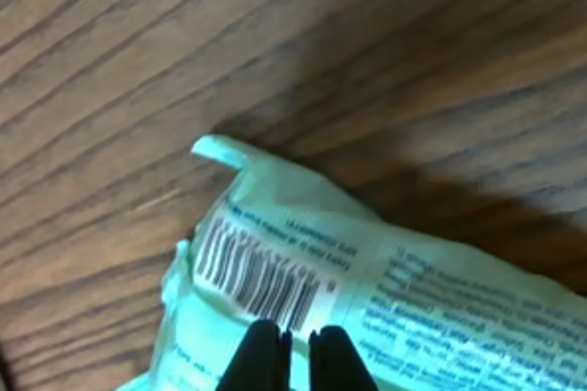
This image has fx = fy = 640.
How much is the width of the white barcode label at (273,285), in mm? Return JSON. -> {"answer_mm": 13}
Figure out the length of the white barcode label at (273,285). (in mm) Return JSON. -> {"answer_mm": 30}
I want to know how far the white barcode label at (273,285) is from the wipes packet at (542,384). (in mm) Return JSON. -> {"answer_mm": 52}
